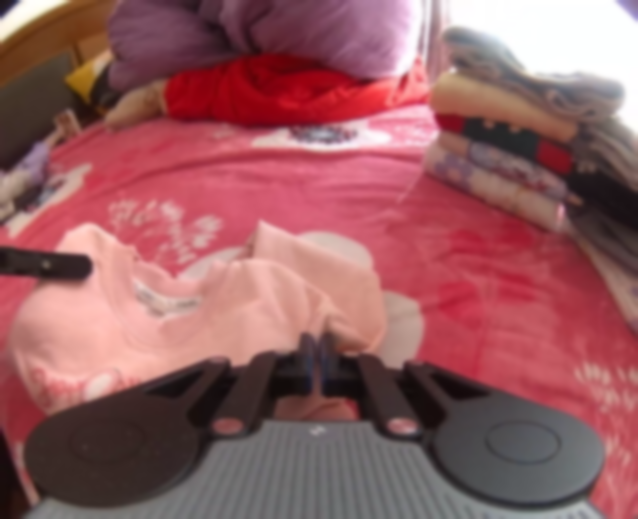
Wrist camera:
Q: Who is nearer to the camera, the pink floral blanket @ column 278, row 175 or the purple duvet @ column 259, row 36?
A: the pink floral blanket
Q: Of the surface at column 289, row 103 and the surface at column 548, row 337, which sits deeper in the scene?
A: the surface at column 289, row 103
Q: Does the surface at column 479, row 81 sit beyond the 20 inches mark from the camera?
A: no
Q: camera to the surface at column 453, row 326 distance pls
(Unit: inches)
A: ~8.4 inches
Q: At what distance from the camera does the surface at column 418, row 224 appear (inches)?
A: ~11.5 inches
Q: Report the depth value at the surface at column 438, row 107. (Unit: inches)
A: ~11.3 inches
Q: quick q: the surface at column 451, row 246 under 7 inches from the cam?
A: no
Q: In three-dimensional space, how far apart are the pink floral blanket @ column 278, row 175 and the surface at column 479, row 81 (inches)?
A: ~10.7 inches
